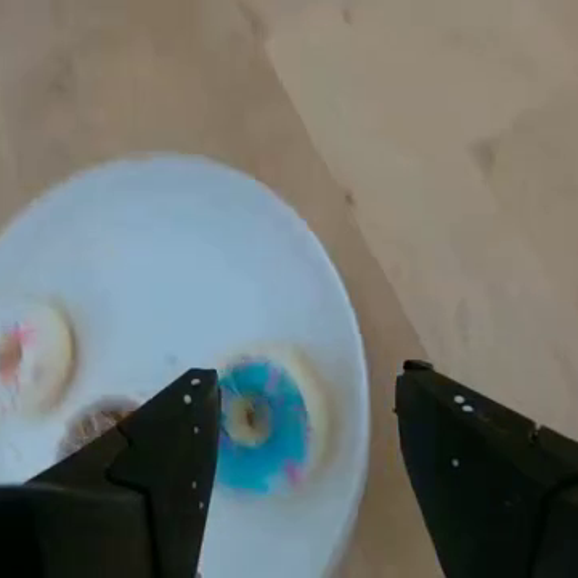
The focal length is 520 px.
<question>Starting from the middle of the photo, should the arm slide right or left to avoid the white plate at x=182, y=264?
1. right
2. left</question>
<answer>1</answer>
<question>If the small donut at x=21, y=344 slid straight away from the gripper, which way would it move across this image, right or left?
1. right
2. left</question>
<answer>2</answer>
